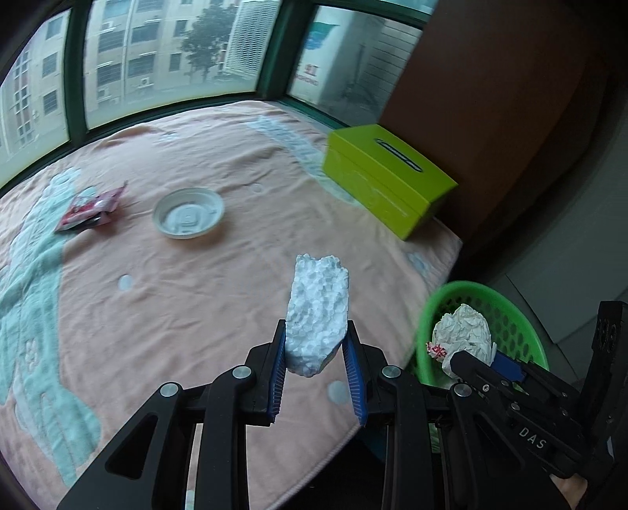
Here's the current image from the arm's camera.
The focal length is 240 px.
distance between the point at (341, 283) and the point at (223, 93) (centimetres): 78.5
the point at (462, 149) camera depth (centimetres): 35.0
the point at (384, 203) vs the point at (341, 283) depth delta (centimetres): 24.7
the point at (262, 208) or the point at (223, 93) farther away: point at (223, 93)
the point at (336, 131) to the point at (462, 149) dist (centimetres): 24.1
